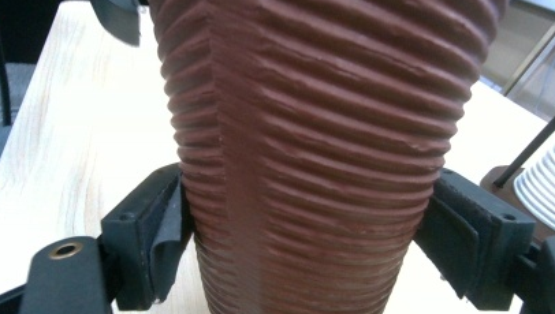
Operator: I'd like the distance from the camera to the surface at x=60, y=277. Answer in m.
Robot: The camera is 0.051 meters from the surface at x=60, y=277.
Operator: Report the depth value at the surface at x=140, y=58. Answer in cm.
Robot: It's 30.8 centimeters away.
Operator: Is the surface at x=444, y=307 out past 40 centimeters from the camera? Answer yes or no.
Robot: no
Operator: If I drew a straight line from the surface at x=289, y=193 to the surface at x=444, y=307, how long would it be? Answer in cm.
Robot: Roughly 16.6 centimeters in a straight line.
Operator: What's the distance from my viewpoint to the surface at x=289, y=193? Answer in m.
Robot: About 0.054 meters from the camera.
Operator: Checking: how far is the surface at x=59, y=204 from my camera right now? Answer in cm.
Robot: I'd say 16.6 centimeters.
